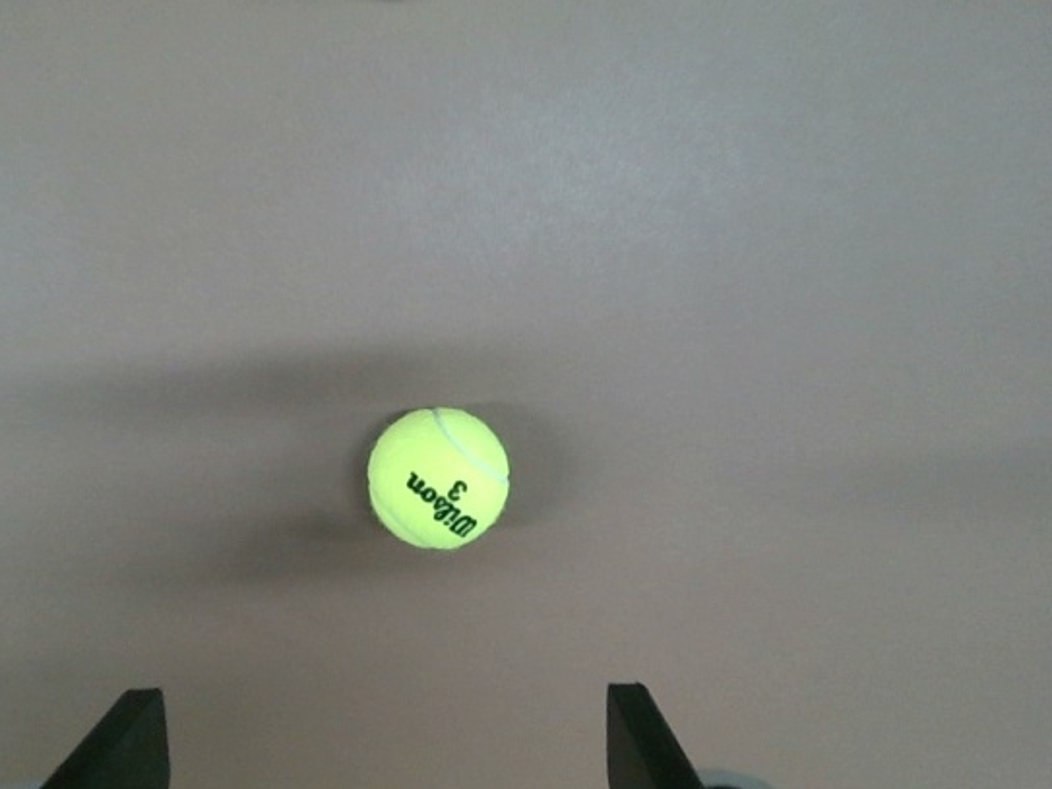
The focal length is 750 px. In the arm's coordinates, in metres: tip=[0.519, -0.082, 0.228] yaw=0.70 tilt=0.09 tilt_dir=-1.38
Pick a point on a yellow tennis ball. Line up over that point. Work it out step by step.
Yellow tennis ball: pixel (438, 468)
Where the gripper would land: (425, 484)
Error right in the image ≈ 0.007 m
Error up in the image ≈ 0.006 m
Image right, in the arm's axes = (cos(yaw), sin(yaw)) = (cos(0.70), sin(0.70)) = (0.765, 0.644)
Image up, in the arm's axes = (-sin(yaw), cos(yaw)) = (-0.644, 0.765)
Move = error right × image right + error up × image up = 0.007 × (0.765, 0.644) + 0.006 × (-0.644, 0.765) = (0.001, 0.009) m
Goal = tip + move = (0.519, -0.082) + (0.001, 0.009) = (0.520, -0.073) m
Distance to move = √(0.001² + 0.009²) = 0.009 m
Lined up already (within 0.02 m)? 0.009 < 0.02, so yes
